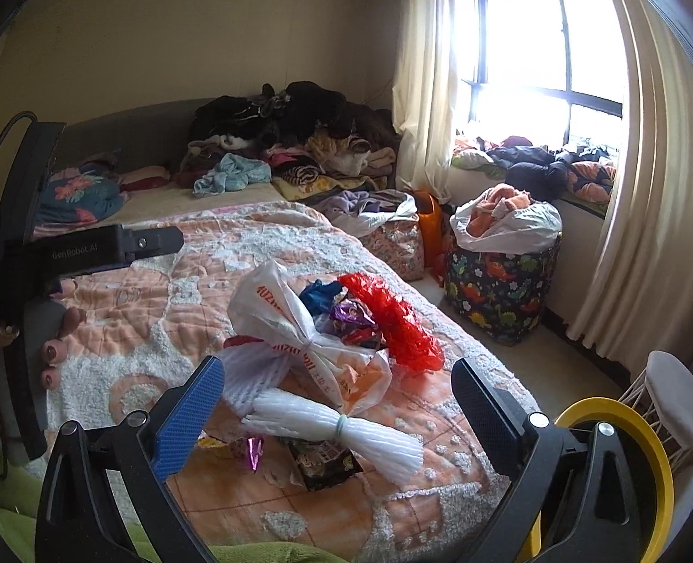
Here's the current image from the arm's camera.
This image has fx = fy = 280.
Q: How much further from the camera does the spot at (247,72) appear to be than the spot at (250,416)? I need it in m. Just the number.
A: 1.49
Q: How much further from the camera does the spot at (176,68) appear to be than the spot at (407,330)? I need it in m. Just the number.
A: 1.10
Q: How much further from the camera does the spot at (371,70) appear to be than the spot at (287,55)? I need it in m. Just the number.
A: 0.28
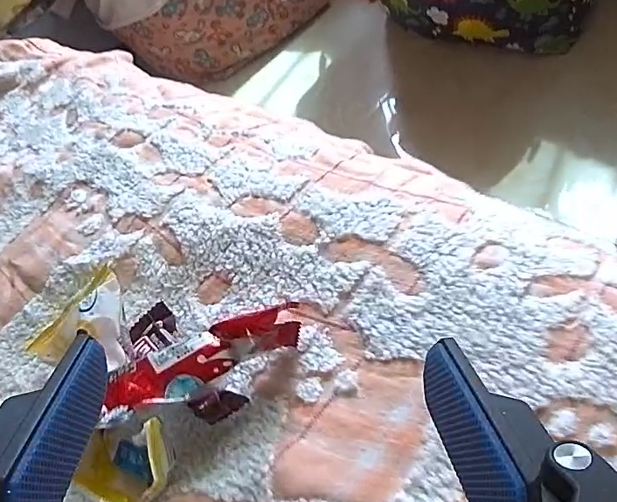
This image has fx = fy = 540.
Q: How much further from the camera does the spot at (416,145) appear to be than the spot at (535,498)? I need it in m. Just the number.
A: 0.89
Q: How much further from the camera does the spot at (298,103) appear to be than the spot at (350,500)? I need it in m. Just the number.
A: 0.95
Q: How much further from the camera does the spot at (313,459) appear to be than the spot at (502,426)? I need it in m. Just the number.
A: 0.11
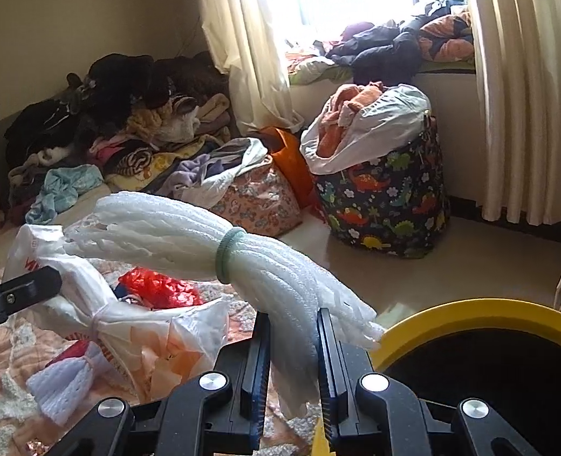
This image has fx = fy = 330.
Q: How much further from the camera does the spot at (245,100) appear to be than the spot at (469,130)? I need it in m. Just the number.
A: 0.63
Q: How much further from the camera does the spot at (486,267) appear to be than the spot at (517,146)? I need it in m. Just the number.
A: 0.15
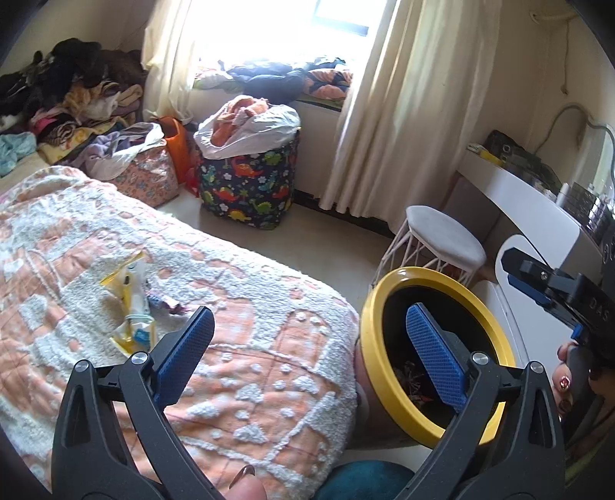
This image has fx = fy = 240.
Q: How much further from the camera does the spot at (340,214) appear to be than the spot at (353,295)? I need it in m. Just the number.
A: 0.46
